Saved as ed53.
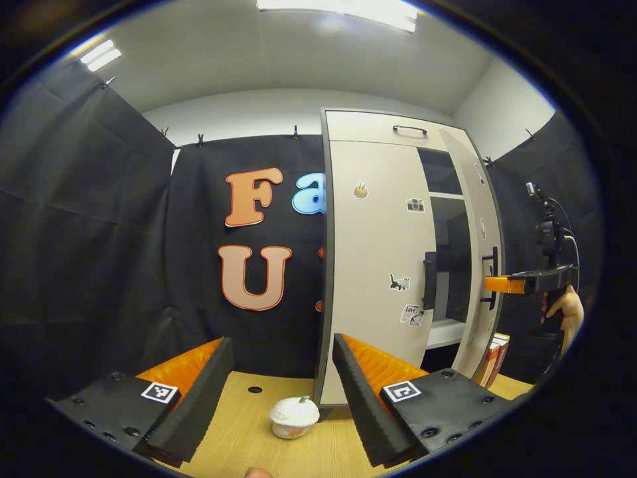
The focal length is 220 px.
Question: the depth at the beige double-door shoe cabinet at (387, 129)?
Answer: 56.2 centimeters

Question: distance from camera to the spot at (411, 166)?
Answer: 52.8 centimeters

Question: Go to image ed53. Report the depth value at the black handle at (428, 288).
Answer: 42.8 centimeters

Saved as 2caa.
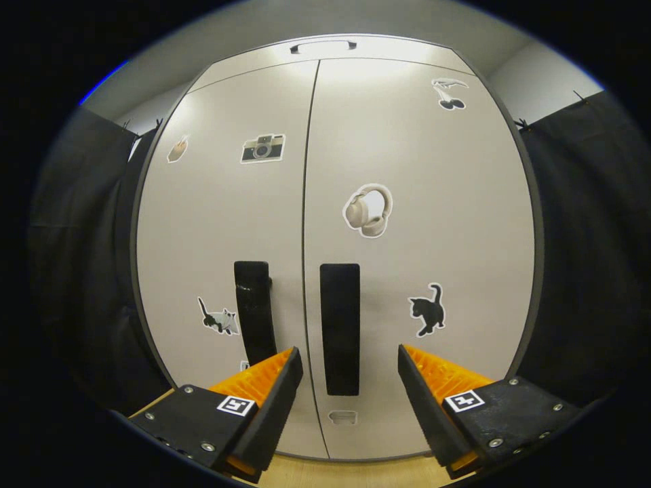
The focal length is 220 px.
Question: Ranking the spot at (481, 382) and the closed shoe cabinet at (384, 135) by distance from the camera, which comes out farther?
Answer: the closed shoe cabinet at (384, 135)

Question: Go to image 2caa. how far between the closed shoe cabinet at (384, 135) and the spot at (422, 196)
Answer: 9.0 centimeters

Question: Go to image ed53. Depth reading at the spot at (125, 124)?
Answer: 46.8 centimeters

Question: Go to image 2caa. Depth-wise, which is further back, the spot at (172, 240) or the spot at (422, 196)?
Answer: the spot at (172, 240)

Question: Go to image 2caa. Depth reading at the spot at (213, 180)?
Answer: 22.6 centimeters

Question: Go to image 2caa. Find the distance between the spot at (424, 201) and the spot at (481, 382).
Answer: 18.3 centimeters

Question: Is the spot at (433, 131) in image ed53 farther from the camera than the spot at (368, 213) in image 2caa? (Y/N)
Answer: Y

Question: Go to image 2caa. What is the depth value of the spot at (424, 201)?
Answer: 19.5 centimeters

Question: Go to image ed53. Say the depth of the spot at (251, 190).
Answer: 97.7 centimeters

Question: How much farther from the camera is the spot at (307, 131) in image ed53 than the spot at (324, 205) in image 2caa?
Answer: 89.6 centimeters

